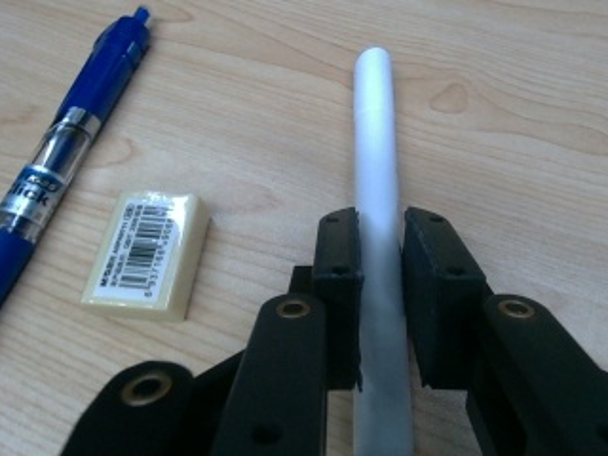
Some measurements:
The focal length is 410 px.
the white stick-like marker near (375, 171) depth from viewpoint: 99 mm
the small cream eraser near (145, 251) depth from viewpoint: 106 mm
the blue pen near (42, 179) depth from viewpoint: 123 mm
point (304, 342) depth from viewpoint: 63 mm
